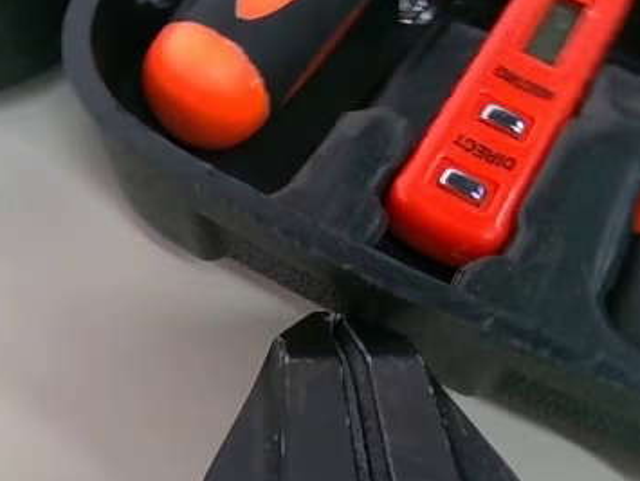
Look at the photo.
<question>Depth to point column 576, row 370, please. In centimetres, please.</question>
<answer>From the lens, point column 576, row 370 is about 7.9 cm away.</answer>
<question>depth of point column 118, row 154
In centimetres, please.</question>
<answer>Looking through the camera, point column 118, row 154 is about 9.5 cm away.</answer>
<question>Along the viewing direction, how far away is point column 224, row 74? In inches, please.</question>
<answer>From where the picture was taken, point column 224, row 74 is about 4.2 in away.</answer>
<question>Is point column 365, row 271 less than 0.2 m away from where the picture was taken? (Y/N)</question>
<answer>Y</answer>
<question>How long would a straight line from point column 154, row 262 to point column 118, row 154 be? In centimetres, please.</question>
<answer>The distance of point column 154, row 262 from point column 118, row 154 is about 2.1 cm.</answer>
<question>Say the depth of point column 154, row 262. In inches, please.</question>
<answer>Point column 154, row 262 has a depth from the camera of 4.4 in.</answer>
